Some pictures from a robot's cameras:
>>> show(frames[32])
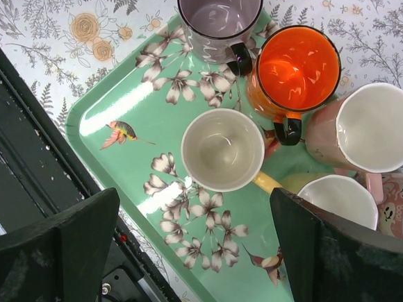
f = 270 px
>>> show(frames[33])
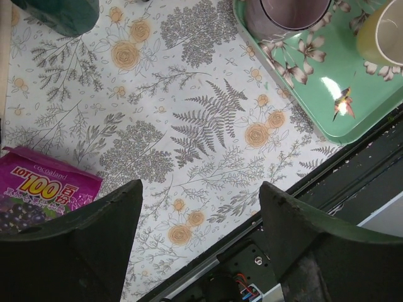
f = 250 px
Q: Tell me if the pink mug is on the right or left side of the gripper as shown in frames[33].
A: Right.
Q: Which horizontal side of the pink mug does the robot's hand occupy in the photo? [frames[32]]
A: Left.
